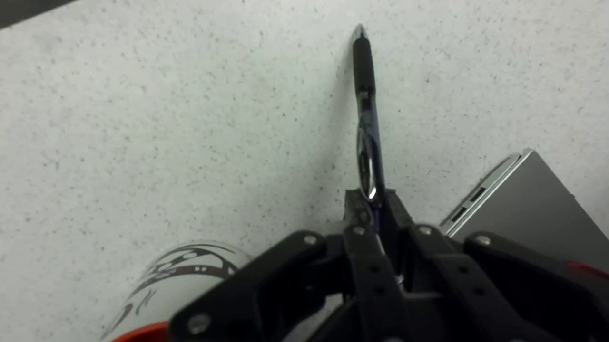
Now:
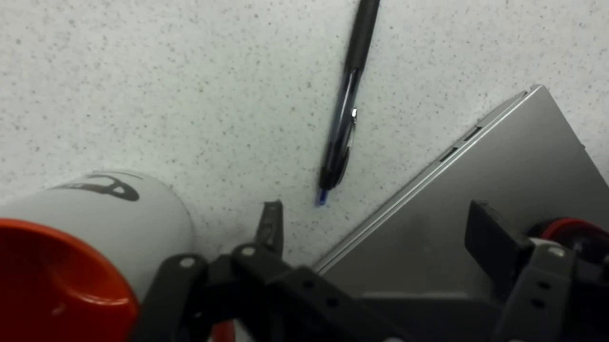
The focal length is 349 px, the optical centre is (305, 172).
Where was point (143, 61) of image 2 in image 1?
[190, 164]
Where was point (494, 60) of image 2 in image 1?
[489, 127]
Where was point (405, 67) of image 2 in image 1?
[414, 142]
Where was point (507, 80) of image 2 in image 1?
[502, 142]
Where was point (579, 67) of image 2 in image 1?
[562, 124]
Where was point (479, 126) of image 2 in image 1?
[483, 187]
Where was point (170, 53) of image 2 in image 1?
[213, 155]
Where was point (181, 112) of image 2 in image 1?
[225, 203]
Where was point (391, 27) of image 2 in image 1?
[399, 110]
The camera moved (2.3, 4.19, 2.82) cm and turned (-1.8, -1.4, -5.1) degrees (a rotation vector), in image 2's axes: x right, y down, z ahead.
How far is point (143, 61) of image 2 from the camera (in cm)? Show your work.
Match in image 1: (190, 164)
Lens distortion: small
With the camera's turn undone = (190, 164) rotated by (1.8, 1.4, 5.1) degrees = (201, 143)
Disparity in y = 143 − 61 = 82 px
Pixels from centre = 143 − 172 = -29 px
Depth = (focal length × move down − pixels from centre × move ahead) / disparity = (349 × 4.19 − (-29) × 2.82) / 82 = (1462.31 − (-81.78)) / 82 = 1544.09 / 82 = 18.8 cm
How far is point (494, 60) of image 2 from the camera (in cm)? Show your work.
Match in image 1: (489, 127)
Lens distortion: small
With the camera's turn undone = (489, 127) rotated by (1.8, 1.4, 5.1) degrees = (505, 132)
Disparity in y = 132 − 60 = 72 px
Pixels from centre = 132 − 172 = -40 px
Depth = (focal length × move down − pixels from centre × move ahead) / disparity = (349 × 4.19 − (-40) × 2.82) / 72 = (1462.31 − (-112.8)) / 72 = 1575.11 / 72 = 21.9 cm
